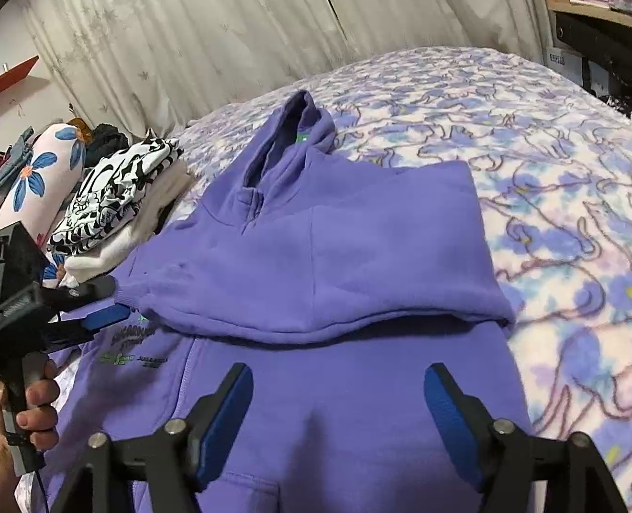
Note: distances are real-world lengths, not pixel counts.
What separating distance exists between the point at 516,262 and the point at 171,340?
0.323 meters

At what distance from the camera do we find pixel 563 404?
10.8cm

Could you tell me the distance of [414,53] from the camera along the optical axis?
817 millimetres

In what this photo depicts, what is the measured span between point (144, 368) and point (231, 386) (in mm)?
224

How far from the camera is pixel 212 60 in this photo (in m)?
1.099

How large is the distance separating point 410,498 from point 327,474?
47 millimetres

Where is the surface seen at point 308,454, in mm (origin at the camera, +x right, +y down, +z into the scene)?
(-6, 109, 137)

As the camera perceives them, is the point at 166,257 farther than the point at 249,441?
Yes

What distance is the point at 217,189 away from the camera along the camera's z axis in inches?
17.20

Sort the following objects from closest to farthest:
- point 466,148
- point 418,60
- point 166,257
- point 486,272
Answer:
1. point 486,272
2. point 466,148
3. point 166,257
4. point 418,60

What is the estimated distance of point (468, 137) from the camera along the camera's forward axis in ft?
1.135

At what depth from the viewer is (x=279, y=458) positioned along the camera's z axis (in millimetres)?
138

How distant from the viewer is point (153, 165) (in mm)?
471

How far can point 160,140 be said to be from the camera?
1.782 ft

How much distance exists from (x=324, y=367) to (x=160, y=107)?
1.558 meters

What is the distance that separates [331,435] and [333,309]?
85mm

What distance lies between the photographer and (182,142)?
0.973m

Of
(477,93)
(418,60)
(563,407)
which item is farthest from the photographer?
(418,60)

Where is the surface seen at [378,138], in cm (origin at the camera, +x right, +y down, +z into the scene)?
(9.1, -18.2, 41.6)

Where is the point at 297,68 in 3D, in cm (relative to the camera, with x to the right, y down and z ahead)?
(-9.7, -85.3, 112.5)

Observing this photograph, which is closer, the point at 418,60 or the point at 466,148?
the point at 466,148

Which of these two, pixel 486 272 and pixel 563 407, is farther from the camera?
pixel 486 272

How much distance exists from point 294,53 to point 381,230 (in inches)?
48.36
